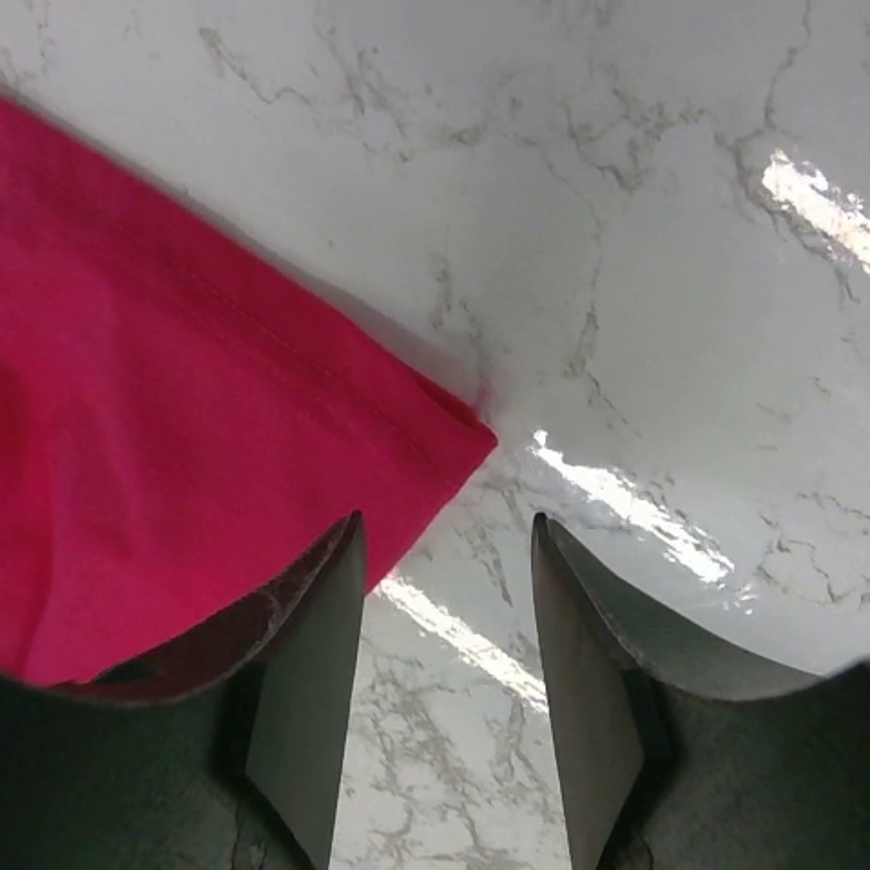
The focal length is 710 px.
tool tip to the red cloth seen at [125, 417], distance please
I need it in centimetres. Answer: 10cm.
